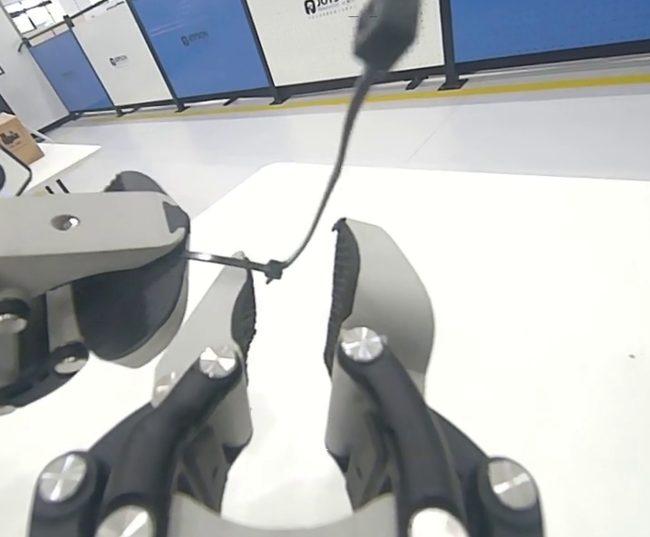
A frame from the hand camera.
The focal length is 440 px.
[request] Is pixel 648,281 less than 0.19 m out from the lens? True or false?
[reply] false
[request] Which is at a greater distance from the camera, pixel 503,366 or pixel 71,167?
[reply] pixel 71,167
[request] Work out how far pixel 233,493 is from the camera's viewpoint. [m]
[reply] 0.288
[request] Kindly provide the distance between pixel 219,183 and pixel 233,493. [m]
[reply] 2.106
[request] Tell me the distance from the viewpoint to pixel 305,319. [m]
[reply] 0.404
